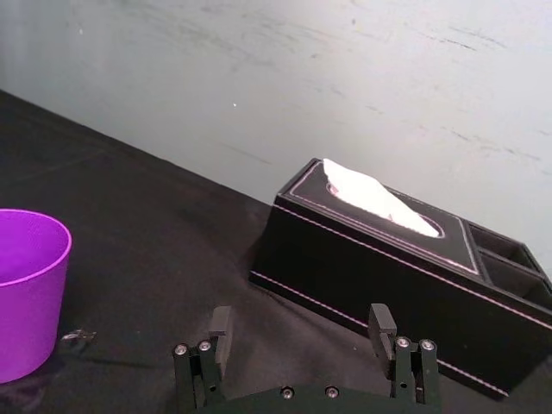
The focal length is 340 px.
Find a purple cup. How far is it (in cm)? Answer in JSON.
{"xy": [35, 241], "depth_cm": 20.4}
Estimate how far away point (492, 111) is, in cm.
54.8
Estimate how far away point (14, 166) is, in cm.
36.5
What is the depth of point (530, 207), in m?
0.581
